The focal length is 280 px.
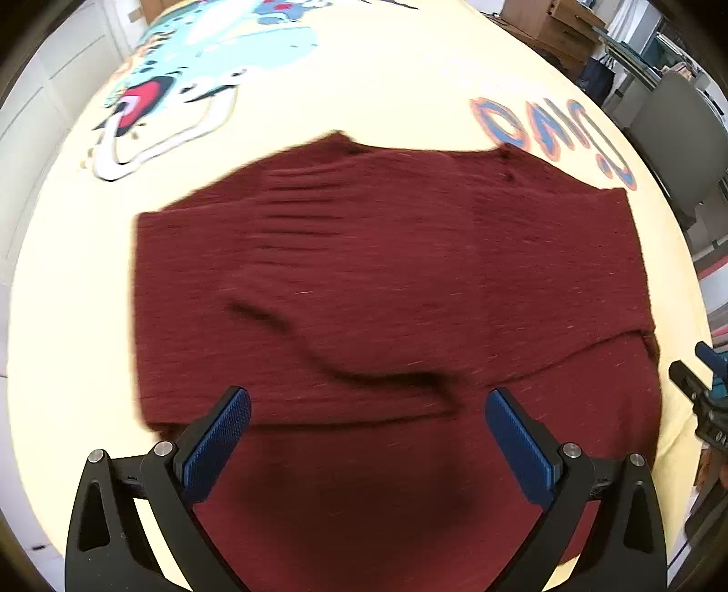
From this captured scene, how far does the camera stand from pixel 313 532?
0.115 m

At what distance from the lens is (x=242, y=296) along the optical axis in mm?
147

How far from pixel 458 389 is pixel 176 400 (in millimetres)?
158

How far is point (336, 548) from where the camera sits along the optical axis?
0.113m

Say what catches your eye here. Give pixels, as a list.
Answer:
- dark red sweater (387, 283)

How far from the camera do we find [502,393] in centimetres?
9.6

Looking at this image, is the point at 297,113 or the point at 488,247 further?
the point at 297,113

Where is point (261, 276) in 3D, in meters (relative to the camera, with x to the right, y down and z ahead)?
(-0.059, -0.017, 0.149)

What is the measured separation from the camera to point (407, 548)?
11.4 cm

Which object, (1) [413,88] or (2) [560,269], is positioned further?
(1) [413,88]

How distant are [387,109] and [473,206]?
0.144 m

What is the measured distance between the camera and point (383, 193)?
167 millimetres

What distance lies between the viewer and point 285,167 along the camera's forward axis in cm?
16.8

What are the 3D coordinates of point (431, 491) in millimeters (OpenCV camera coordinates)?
(35, 98, 126)

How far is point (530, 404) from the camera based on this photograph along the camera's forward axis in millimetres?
143

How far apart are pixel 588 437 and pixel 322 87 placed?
0.400 m

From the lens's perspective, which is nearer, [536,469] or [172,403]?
[536,469]

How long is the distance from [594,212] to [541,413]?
19.1 cm
